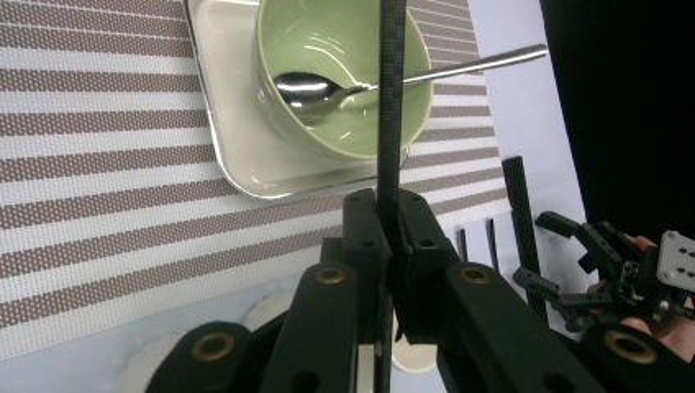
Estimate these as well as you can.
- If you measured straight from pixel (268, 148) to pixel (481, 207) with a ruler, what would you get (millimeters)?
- 226 millimeters.
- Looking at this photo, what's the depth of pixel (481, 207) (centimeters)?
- 35.9 centimeters.
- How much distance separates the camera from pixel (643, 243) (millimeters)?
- 356 millimeters.
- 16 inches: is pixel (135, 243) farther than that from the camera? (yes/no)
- No.
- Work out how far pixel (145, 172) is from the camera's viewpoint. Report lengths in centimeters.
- 20.2 centimeters.
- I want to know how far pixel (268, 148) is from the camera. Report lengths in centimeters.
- 24.1 centimeters.
